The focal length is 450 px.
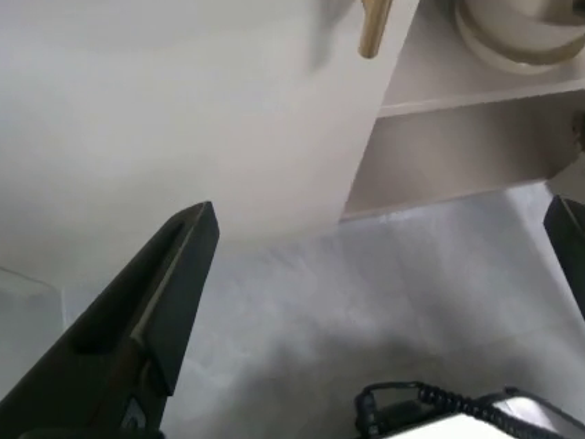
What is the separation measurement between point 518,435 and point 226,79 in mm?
484

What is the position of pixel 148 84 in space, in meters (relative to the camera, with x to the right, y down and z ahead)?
(-0.088, -0.084, 0.295)

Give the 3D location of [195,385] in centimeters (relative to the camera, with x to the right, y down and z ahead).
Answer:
(-13.9, 24.2, 67.0)

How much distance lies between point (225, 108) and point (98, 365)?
27.6 cm

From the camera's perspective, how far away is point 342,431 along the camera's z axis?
26.41 inches

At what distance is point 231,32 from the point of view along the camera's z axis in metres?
0.264

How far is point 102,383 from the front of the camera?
80 millimetres

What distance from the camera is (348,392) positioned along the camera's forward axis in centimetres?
68.3

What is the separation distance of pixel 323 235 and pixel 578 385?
51.3 cm

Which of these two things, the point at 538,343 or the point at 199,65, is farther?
the point at 538,343

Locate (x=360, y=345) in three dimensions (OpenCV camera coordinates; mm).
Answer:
(109, 199, 697)

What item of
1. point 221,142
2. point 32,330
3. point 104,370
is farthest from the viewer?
point 32,330

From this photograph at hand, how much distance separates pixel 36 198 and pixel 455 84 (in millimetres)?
380

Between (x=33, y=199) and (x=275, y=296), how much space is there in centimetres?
37.9

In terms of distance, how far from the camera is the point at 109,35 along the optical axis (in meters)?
0.250

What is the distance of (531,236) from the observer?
2.517 ft

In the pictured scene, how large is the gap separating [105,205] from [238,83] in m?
0.209

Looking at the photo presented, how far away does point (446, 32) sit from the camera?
42.7 centimetres

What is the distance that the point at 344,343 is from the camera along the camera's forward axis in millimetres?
697

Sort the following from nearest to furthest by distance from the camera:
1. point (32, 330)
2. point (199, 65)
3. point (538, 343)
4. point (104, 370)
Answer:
point (104, 370) < point (199, 65) < point (32, 330) < point (538, 343)

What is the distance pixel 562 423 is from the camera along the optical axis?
1.600ft

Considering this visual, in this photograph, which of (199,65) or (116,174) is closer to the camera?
(199,65)

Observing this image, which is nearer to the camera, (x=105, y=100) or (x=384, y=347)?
(x=105, y=100)
